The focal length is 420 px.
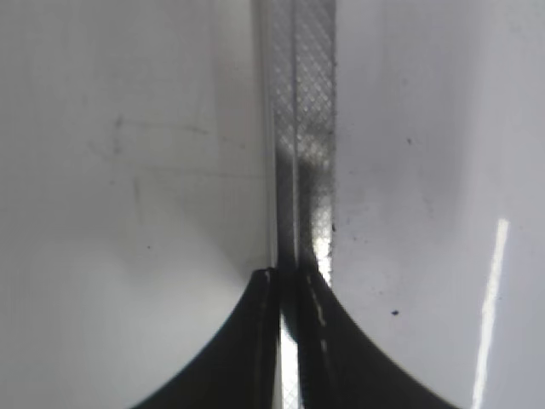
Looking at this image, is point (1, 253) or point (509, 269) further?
point (509, 269)

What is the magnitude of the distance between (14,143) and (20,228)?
0.02m

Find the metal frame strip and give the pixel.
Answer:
(302, 128)

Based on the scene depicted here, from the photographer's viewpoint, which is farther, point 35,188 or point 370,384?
point 35,188

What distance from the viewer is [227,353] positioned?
0.253 feet

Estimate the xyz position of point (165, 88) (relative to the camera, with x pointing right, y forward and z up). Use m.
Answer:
(-0.027, 0.106, 0.026)

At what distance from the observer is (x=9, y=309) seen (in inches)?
4.61

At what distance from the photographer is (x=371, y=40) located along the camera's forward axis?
0.11 metres

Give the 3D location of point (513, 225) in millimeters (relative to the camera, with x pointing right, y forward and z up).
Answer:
(76, 133, -11)

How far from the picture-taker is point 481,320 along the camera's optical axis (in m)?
0.14

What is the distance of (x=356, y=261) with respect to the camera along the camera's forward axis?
12.7cm

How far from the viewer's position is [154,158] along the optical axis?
111 mm

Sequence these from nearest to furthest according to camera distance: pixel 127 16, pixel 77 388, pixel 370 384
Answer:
pixel 370 384 → pixel 127 16 → pixel 77 388

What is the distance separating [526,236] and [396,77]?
0.07 metres

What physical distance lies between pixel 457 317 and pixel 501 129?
0.204ft

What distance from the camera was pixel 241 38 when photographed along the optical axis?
0.346 ft

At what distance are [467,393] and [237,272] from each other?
97mm

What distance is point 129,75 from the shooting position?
104mm
